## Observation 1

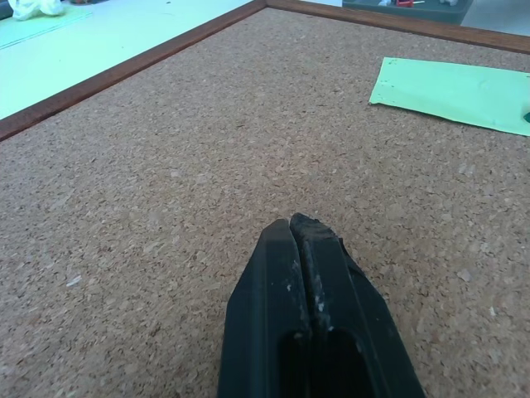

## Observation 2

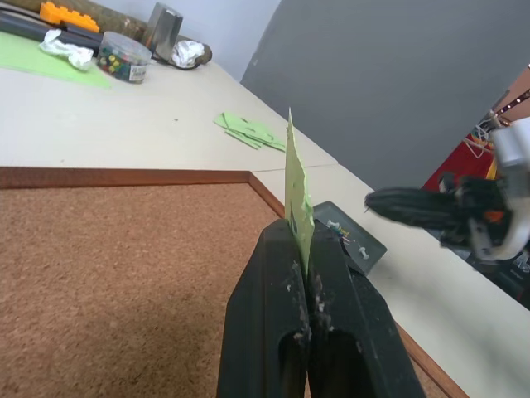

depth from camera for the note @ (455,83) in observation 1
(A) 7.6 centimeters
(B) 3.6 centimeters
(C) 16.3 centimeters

C

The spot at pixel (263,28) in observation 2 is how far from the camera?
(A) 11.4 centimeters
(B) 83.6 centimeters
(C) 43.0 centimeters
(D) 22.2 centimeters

B

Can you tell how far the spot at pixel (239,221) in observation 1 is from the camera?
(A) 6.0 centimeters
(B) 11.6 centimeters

B

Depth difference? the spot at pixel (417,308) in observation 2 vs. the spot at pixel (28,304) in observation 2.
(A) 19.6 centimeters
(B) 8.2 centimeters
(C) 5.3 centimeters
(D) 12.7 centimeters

A

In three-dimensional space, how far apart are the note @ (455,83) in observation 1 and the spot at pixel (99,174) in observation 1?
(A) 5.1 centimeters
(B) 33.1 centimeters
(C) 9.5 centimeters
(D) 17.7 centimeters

D

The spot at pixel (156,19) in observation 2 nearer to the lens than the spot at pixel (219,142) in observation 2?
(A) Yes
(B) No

B

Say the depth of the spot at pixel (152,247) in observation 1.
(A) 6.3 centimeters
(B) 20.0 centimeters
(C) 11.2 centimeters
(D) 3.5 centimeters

C

